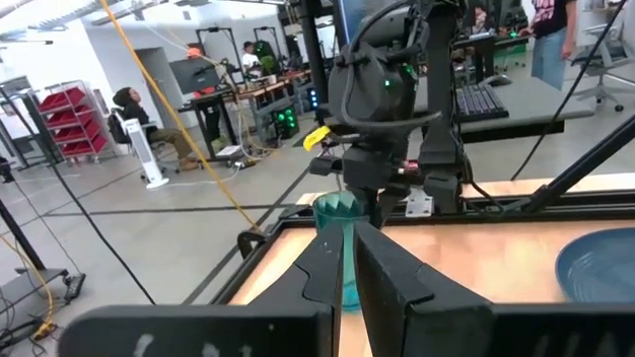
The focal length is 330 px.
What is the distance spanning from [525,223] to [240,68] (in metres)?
5.162

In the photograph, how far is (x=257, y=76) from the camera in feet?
17.717

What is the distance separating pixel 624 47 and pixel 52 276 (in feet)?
18.321

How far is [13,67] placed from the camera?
15.657ft

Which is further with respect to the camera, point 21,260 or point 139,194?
point 139,194

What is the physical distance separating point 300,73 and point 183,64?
7.113 feet

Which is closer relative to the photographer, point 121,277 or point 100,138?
point 121,277

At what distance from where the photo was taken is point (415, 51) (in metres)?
0.350

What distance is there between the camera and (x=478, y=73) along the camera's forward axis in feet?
10.799

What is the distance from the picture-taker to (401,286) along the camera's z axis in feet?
0.214

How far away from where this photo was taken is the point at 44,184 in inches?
202.51

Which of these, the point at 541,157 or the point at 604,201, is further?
the point at 541,157

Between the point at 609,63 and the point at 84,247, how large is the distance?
558.6 centimetres

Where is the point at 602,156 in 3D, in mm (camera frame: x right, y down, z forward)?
(452, -35, 509)

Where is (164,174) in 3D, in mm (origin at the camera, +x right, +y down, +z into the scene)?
(-2240, -52, 4834)

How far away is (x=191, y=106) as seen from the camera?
14.456 feet

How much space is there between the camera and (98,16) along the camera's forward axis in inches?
197.33

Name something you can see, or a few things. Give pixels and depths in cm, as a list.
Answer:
- plate (604, 272): 43.6 cm
- cup (337, 210): 44.8 cm
